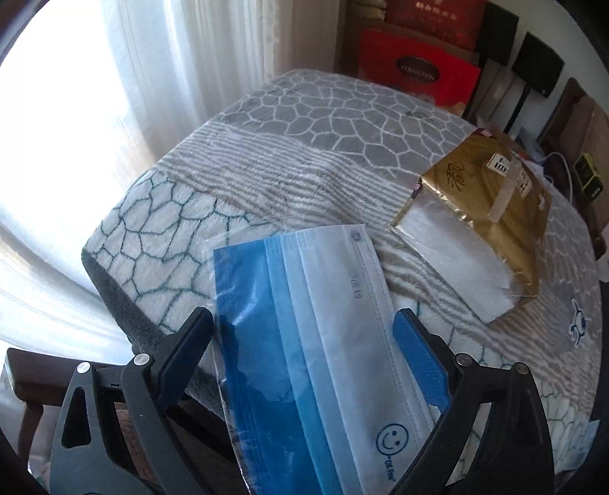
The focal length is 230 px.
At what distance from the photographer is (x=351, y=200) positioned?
0.162m

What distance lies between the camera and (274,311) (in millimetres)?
119

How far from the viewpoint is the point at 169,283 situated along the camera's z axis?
0.420 feet

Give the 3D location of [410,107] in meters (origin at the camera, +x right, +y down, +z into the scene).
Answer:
(0.140, -0.179, 0.244)

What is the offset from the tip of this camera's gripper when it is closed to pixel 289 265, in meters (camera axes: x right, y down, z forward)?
(-0.007, -0.023, 0.002)

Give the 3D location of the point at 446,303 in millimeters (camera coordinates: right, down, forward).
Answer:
(89, 35, 122)

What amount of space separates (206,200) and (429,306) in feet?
0.548

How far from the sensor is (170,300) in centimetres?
12.2

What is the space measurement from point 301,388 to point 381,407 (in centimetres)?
4.1

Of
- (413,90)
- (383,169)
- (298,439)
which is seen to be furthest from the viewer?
(413,90)

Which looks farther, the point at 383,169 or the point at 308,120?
the point at 308,120

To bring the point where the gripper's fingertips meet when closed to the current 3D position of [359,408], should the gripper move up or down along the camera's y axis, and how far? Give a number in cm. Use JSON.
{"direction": "down", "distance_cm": 4.4}

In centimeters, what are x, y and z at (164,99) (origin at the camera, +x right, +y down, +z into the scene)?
(-25.2, -26.6, 31.3)

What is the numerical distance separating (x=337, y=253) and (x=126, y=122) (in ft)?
1.430

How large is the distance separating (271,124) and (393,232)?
0.160m

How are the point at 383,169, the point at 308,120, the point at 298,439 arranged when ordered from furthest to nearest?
1. the point at 308,120
2. the point at 383,169
3. the point at 298,439

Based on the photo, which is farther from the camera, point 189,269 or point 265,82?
point 265,82

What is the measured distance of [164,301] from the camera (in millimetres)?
122

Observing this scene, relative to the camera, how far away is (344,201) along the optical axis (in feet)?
0.525

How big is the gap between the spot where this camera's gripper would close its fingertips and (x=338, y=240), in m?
0.045

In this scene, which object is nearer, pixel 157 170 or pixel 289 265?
pixel 289 265

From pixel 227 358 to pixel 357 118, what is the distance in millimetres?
246

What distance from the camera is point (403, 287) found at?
12.7cm

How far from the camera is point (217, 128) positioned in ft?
0.709

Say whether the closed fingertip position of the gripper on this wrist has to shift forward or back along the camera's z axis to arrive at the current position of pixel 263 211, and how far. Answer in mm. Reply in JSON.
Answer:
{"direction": "forward", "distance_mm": 25}

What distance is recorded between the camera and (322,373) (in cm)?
10.2

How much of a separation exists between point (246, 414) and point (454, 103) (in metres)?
0.756
